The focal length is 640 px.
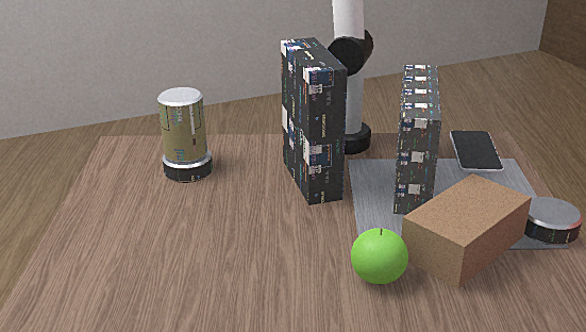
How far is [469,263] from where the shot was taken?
0.84 metres

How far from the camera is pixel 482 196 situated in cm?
91.2

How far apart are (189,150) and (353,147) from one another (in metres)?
0.30

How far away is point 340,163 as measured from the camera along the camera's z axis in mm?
1008

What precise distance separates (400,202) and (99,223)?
1.532ft

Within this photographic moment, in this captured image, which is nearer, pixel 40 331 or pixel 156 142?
pixel 40 331

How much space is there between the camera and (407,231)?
871 mm

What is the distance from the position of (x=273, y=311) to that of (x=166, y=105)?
1.324 feet

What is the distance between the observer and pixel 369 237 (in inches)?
32.77

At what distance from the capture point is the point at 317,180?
3.314ft

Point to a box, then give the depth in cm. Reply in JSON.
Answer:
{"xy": [417, 137], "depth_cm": 93.1}

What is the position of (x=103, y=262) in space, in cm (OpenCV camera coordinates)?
(-26.9, 13.7, 90.4)

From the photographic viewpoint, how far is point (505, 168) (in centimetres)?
112.2

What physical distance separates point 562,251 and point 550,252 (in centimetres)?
1.8

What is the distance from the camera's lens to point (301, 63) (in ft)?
3.13

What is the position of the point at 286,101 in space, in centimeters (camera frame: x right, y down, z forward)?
(-1.1, -10.7, 107.1)

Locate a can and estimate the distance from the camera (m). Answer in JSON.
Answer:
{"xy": [553, 221], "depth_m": 0.914}
